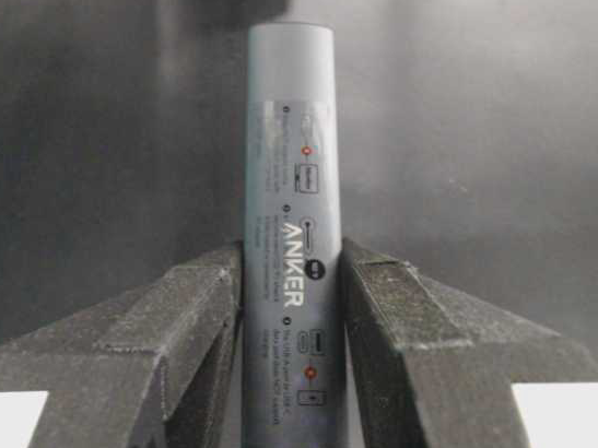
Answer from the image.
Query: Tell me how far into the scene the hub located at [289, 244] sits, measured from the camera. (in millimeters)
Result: About 146 millimeters.
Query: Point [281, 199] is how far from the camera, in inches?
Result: About 5.8 inches.
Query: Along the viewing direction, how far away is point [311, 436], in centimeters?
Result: About 13.9 centimeters.
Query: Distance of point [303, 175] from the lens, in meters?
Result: About 0.149 meters.
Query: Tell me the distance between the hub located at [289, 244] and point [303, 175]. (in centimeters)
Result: About 1.5 centimeters.
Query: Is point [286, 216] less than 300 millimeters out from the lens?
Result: Yes.
